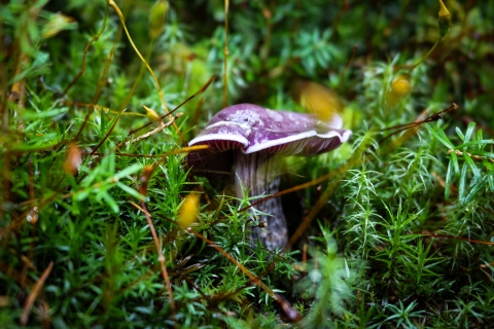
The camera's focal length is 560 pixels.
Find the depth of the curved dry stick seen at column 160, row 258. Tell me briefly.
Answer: Approximately 13.8 centimeters.
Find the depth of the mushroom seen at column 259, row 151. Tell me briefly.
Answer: Approximately 16.7 centimeters.
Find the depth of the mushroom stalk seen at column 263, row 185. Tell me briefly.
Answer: Approximately 17.4 centimeters.
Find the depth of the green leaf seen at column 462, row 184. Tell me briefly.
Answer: Approximately 15.5 centimeters.
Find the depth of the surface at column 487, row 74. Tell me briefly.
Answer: Approximately 23.0 centimeters.
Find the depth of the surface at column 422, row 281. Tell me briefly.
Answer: Approximately 15.6 centimeters.
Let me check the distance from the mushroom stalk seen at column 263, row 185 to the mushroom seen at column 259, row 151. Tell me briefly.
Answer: Roughly 1.2 centimeters in a straight line.
